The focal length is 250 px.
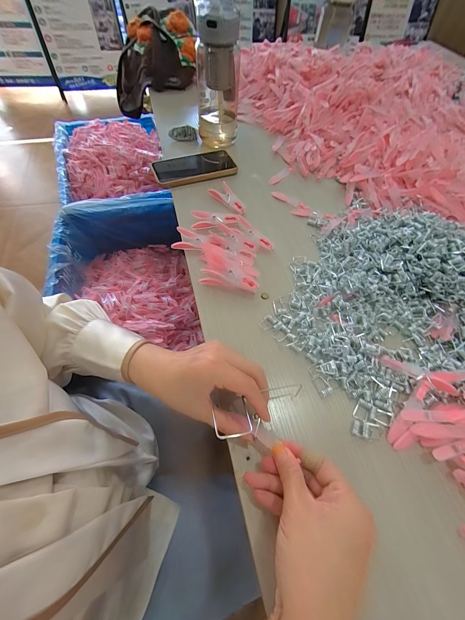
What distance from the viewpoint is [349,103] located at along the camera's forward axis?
57.4cm

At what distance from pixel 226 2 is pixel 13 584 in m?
0.706

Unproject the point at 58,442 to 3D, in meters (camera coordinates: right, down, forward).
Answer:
(-0.137, 0.105, 0.201)

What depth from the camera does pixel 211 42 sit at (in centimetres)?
40.8

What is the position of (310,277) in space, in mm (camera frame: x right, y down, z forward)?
(114, -48, 370)

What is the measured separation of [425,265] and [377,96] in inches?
19.31

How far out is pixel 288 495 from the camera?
0.660ft

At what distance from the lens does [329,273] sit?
37.1 centimetres

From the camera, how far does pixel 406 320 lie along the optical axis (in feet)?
1.116

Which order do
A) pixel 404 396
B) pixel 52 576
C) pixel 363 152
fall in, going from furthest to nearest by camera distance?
1. pixel 363 152
2. pixel 404 396
3. pixel 52 576

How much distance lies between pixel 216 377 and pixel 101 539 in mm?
165

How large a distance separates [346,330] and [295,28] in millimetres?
2492

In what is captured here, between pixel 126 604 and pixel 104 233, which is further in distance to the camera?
pixel 104 233

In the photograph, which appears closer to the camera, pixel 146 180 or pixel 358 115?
pixel 358 115

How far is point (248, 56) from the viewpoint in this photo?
69.8 centimetres

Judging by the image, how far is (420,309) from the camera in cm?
35.0

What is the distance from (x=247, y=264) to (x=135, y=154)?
101.1 centimetres

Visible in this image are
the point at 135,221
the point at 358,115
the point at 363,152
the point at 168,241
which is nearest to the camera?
the point at 363,152

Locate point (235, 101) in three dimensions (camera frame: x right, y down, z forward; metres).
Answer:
(0.006, -0.420, 0.513)

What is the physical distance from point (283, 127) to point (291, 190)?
0.757 ft

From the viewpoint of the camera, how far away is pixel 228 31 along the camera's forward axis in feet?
1.302

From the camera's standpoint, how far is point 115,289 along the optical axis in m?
0.836

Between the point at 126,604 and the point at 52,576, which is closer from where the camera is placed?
the point at 52,576
